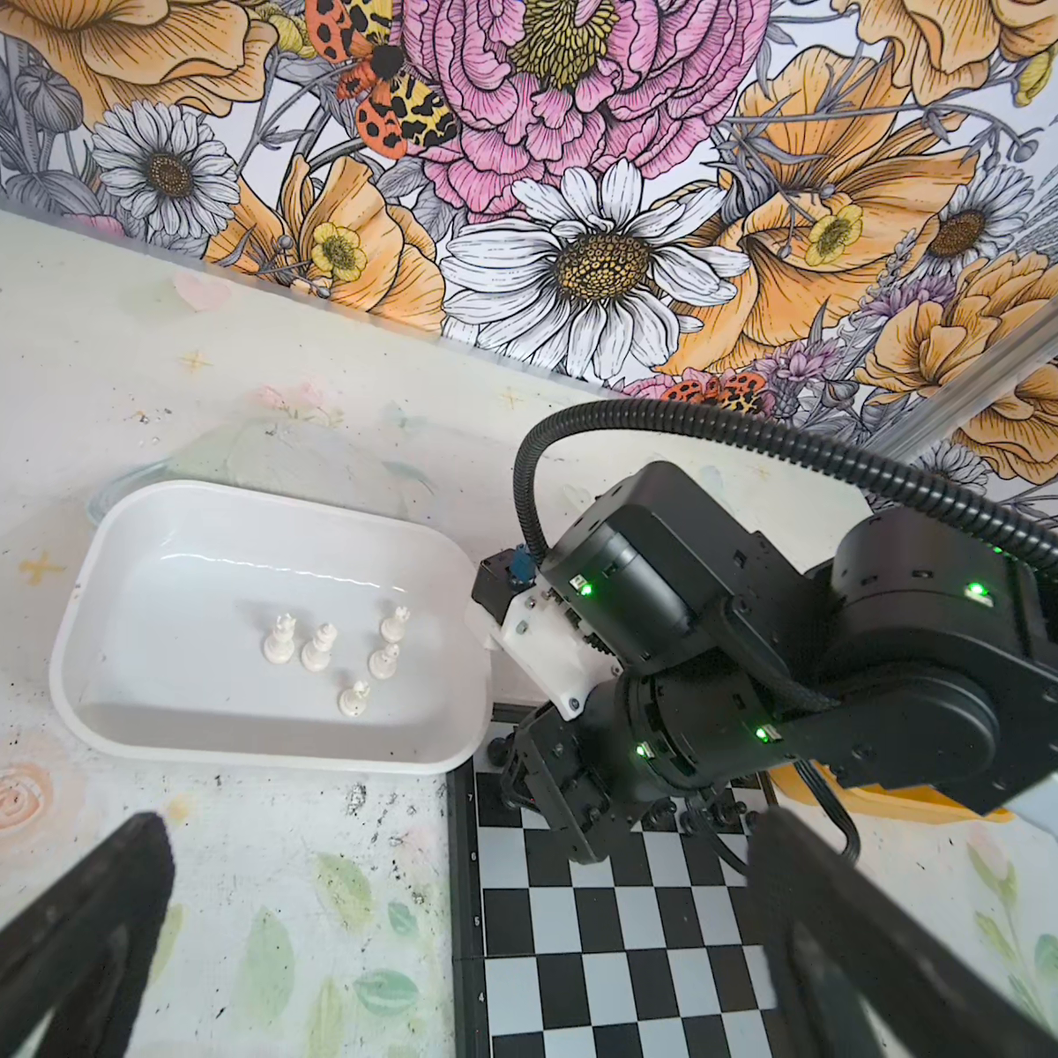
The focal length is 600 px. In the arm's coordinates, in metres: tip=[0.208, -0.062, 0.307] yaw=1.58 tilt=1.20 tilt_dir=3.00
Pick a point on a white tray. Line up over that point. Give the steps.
White tray: pixel (69, 661)
Where the gripper would land: (242, 991)
Offset right in the image ≈ -0.122 m
Offset up in the image ≈ 0.124 m
Image right, in the arm's axes = (cos(yaw), sin(yaw)) = (cos(1.58), sin(1.58)) = (-0.009, 1.000)
Image up, in the arm's axes = (-sin(yaw), cos(yaw)) = (-1.000, -0.009)
Move = offset right × image right + offset up × image up = -0.122 × (-0.009, 1.000) + 0.124 × (-1.000, -0.009) = (-0.123, -0.123) m
Goal = tip + move = (0.208, -0.062) + (-0.123, -0.123) = (0.085, -0.185) m
Length of the move = √((-0.123)² + (-0.123)²) = 0.174 m
Lined up to begin with (within 0.02 m)? 0.174 ≥ 0.02, so no
